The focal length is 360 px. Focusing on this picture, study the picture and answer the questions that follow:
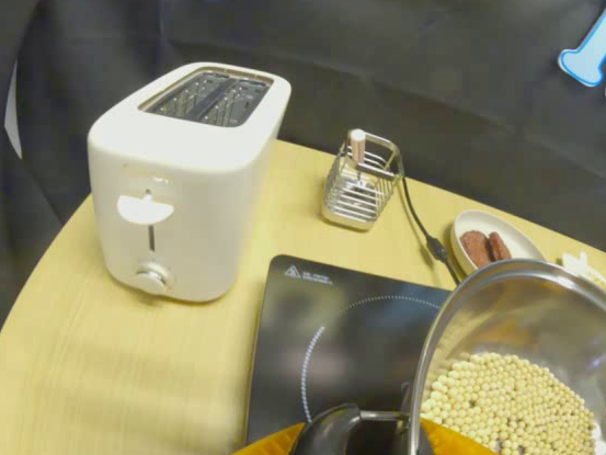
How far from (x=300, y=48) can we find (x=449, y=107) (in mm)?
289

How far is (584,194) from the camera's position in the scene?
65.3cm

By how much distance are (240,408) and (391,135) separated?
55.3 cm

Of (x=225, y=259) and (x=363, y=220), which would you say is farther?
(x=363, y=220)

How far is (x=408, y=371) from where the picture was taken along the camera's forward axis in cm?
25.8

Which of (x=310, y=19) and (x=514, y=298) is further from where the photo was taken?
(x=310, y=19)

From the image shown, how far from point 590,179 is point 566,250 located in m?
0.212

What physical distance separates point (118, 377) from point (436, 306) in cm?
31.2

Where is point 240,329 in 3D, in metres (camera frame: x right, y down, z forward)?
(-0.062, 0.107, 0.316)

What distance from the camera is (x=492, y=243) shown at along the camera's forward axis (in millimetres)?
503

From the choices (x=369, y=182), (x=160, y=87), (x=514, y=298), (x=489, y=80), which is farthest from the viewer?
(x=489, y=80)

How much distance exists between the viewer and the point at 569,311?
214 millimetres

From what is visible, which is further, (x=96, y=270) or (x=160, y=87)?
(x=96, y=270)

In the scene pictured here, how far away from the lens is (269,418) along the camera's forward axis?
20.3cm

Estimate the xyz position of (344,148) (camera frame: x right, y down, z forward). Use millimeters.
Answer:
(56, -127, 483)

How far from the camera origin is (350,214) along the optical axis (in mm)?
462

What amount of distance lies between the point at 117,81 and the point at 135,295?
1.523 feet

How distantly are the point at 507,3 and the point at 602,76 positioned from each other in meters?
0.275

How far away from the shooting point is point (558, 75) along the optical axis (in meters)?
0.481

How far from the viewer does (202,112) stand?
0.276 meters

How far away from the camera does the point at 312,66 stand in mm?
526

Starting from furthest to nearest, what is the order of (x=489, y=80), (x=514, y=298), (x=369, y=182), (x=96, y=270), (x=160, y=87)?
1. (x=489, y=80)
2. (x=369, y=182)
3. (x=96, y=270)
4. (x=160, y=87)
5. (x=514, y=298)

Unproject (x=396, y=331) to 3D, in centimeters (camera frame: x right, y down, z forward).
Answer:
(8.1, 10.5, 29.1)
